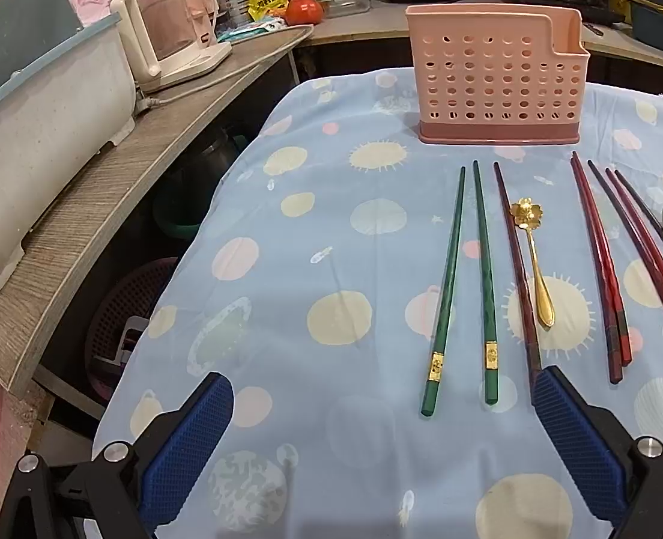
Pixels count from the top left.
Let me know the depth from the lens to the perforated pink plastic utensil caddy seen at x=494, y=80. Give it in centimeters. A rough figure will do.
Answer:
approx. 30cm
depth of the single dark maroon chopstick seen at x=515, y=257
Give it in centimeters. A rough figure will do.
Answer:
approx. 25cm
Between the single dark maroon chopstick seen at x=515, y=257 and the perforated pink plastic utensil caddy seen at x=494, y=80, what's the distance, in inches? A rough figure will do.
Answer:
approx. 7in
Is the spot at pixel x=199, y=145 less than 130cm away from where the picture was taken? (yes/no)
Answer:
yes
